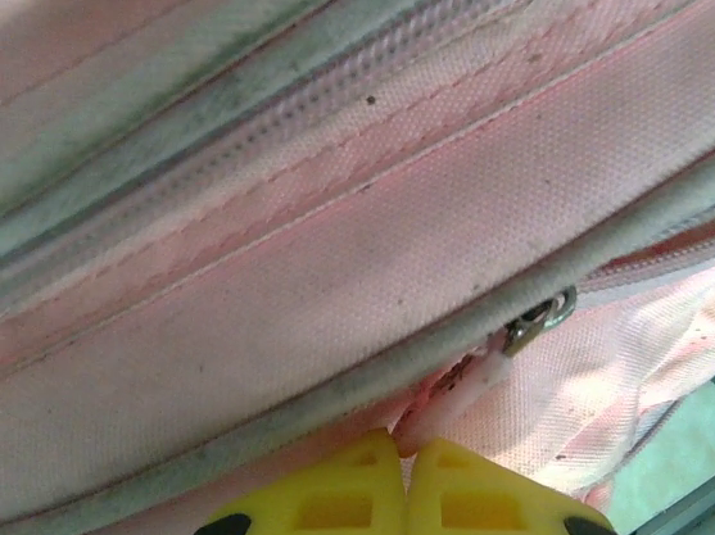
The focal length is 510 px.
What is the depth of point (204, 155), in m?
0.07
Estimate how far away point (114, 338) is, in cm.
7.3
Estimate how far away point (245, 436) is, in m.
0.07
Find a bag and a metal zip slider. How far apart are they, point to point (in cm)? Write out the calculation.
Bag: at (303, 196), depth: about 7.0 cm
Metal zip slider: at (449, 390), depth: about 8.7 cm
Difference across the image: about 3.7 cm
Depth difference = 8.7 - 7.0 = 1.7 cm
Total distance = sqrt(difference across the image^2 + depth difference^2) = sqrt(3.7^2 + 1.7^2) = 4.1 cm
